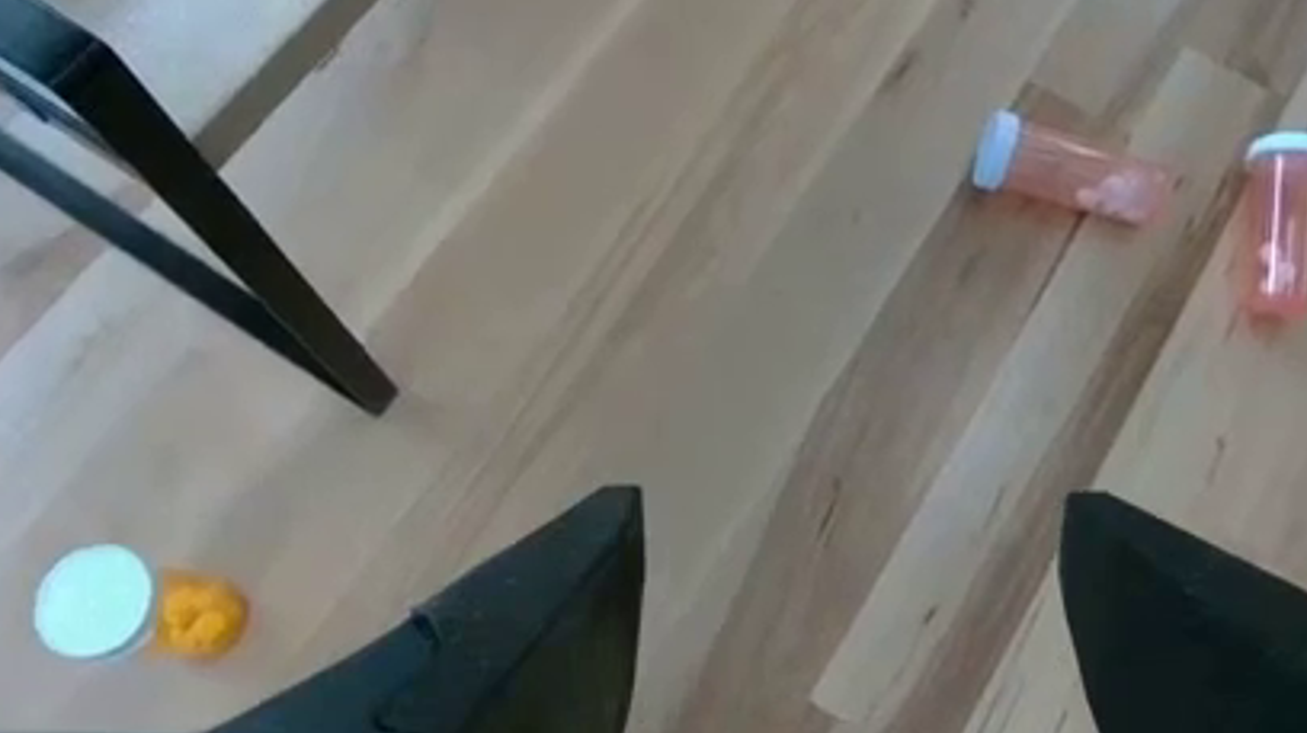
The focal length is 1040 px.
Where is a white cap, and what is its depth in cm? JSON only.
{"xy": [91, 609], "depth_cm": 24.1}
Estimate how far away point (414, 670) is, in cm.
6.6
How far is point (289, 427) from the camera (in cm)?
32.0
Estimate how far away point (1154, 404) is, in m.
0.34
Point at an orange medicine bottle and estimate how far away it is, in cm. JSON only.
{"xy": [1289, 158], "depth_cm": 35.6}
